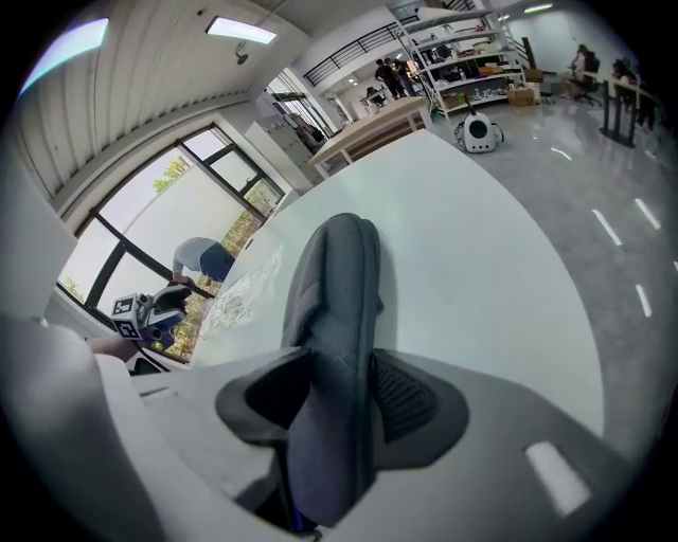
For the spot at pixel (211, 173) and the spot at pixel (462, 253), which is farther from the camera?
the spot at pixel (211, 173)
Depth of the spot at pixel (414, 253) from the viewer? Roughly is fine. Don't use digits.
six inches
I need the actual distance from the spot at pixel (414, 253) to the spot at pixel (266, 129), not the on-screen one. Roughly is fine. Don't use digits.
one hundred forty-four inches
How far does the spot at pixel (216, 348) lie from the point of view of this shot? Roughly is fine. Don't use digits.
twelve inches
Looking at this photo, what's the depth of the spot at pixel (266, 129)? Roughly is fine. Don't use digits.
eighty-eight inches
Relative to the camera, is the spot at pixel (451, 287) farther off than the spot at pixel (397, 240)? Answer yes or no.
no
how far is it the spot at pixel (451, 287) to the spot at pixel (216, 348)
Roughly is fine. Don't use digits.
eighteen inches
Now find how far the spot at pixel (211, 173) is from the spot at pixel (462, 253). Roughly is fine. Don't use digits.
one hundred thirty-two inches
